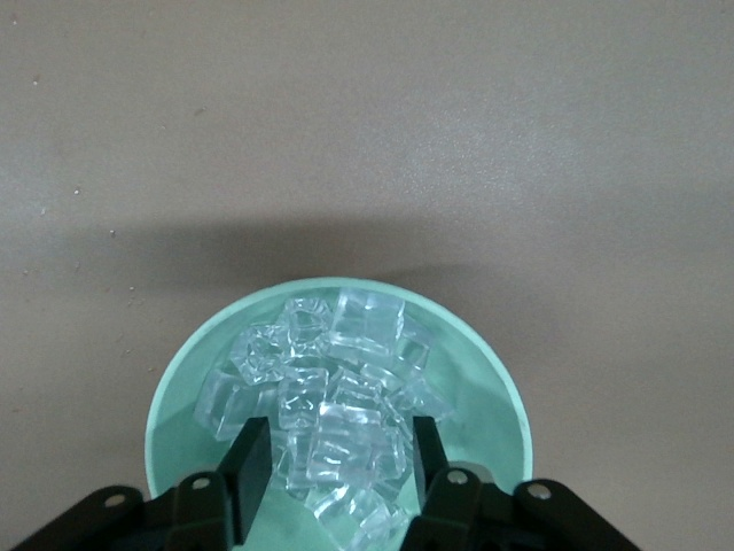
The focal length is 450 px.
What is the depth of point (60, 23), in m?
0.186
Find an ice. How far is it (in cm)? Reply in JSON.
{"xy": [302, 390], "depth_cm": 18.7}
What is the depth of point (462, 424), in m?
0.182
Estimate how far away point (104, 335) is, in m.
0.208
